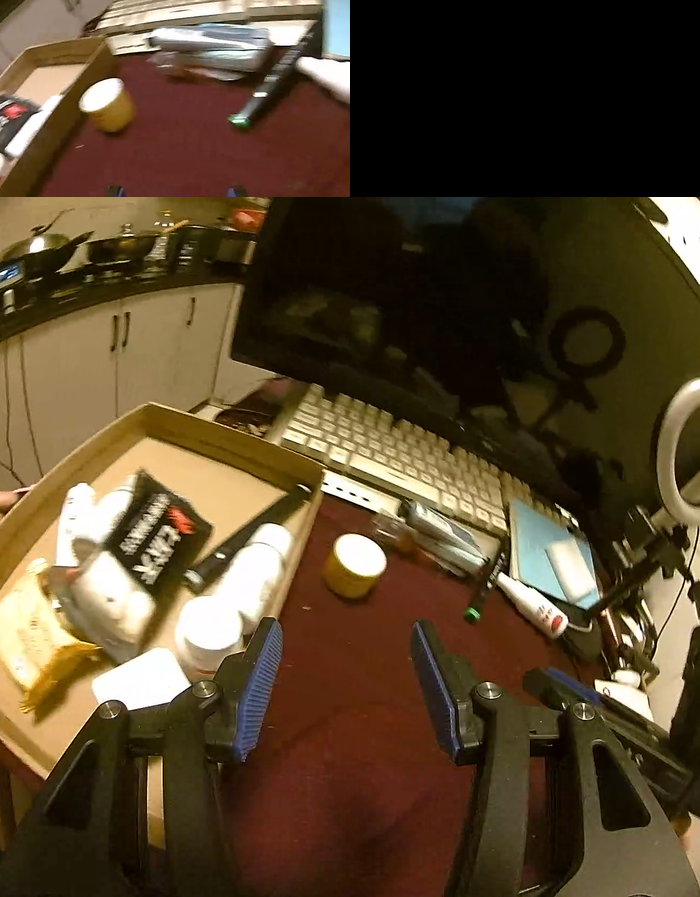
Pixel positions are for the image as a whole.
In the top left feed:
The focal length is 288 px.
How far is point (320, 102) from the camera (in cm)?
19.5
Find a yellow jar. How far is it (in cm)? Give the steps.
Pixel: (108, 104)
Opposite edges: (88, 118), (130, 95)
Span in pixels = √((130 - 88)² + (118 - 95)²) = 48 px
Real span ≈ 4.2 cm
Depth = focal length × real span / span in pixels = 288 × 4.2 / 48 = 25.2 cm
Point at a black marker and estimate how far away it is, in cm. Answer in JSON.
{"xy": [267, 85], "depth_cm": 20.8}
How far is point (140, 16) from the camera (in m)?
0.337
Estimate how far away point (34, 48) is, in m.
0.398
